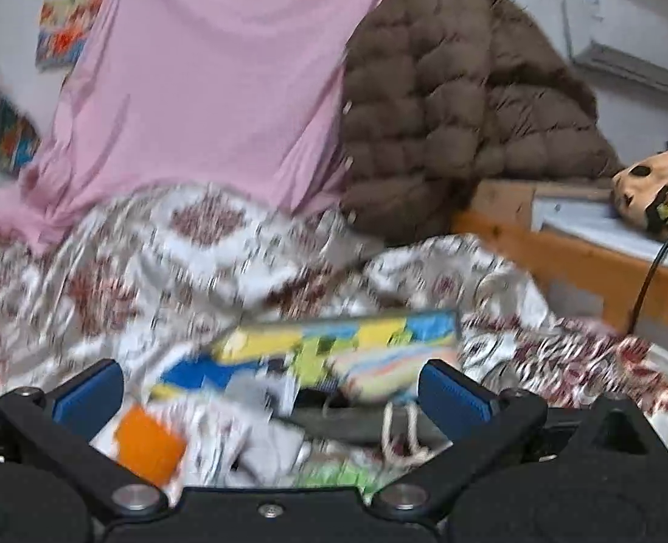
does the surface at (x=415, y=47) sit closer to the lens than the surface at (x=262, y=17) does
yes
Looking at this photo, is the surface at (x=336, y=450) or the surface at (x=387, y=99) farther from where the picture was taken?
the surface at (x=387, y=99)
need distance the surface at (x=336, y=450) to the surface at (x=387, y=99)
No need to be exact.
82 centimetres
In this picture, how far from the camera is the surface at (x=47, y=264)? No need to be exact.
75 centimetres
